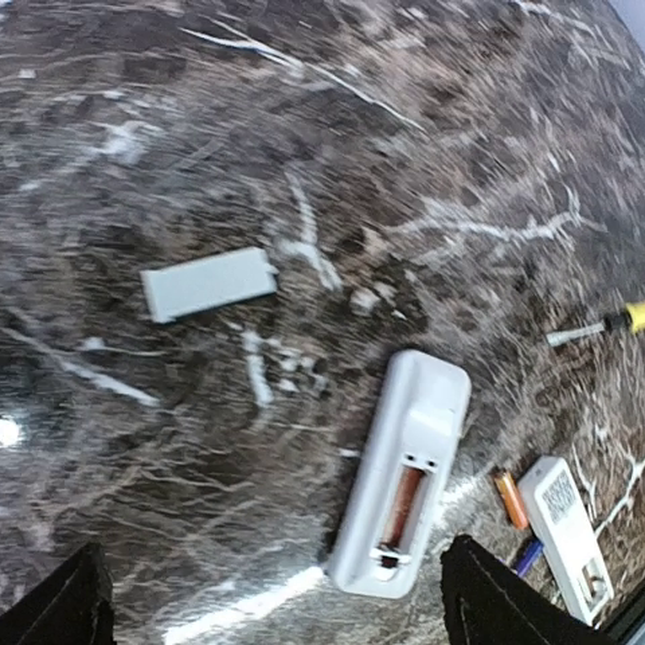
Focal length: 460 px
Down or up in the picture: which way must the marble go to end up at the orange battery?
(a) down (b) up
a
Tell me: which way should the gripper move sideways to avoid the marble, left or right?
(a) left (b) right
a
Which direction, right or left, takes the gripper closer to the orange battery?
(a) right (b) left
a
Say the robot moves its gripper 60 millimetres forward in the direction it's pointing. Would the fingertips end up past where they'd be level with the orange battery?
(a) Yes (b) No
b
